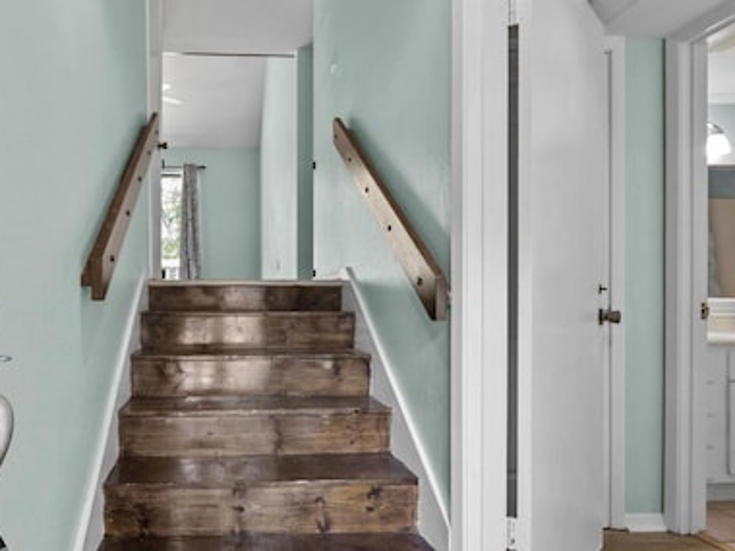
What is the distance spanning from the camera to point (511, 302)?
2667 millimetres

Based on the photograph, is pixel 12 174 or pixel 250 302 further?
pixel 250 302

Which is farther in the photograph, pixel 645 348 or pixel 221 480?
pixel 645 348

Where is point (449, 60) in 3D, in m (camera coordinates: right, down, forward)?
(0.22, -0.59, 1.96)

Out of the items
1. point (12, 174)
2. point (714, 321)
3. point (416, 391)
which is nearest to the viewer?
point (12, 174)

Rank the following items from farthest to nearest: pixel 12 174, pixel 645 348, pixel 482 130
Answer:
pixel 645 348 > pixel 482 130 > pixel 12 174

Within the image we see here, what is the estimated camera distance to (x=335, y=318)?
3.09 m

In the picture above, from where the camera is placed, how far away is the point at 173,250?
950 centimetres

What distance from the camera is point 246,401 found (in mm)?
2542

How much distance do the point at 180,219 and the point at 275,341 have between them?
20.3ft

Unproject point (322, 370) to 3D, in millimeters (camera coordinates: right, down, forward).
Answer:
(-183, 374, 2762)

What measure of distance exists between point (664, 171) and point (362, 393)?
5.12 feet

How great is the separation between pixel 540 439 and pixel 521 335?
295 mm

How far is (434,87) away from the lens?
210 centimetres

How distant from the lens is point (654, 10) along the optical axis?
9.03ft

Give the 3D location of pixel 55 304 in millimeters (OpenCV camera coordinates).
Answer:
(-703, 65, 1530)

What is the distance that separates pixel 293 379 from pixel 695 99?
1992mm

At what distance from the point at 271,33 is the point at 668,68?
306cm

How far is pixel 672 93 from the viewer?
9.82 feet

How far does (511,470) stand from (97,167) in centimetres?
201

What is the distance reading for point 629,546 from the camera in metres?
2.80

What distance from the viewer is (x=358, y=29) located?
3147 millimetres

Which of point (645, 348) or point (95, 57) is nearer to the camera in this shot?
point (95, 57)
